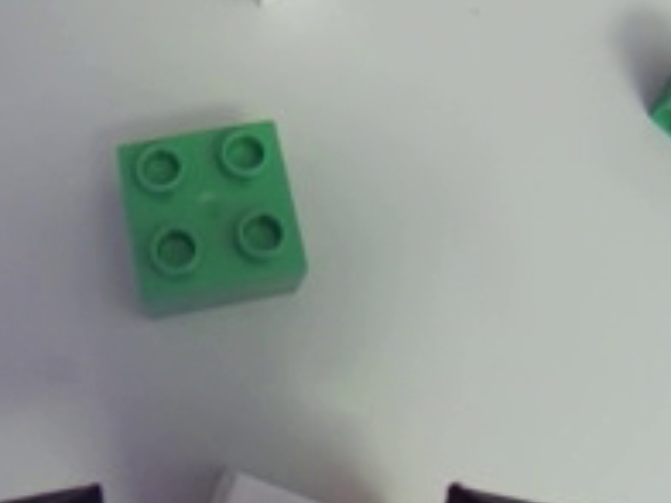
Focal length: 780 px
viewer distance to point (570, 453): 16 cm.
viewer distance to point (662, 285): 18 cm.
viewer distance to point (53, 90): 17 cm.
viewer distance to point (566, 56): 19 cm.
viewer distance to point (337, 80): 18 cm.
viewer distance to point (337, 32): 18 cm.
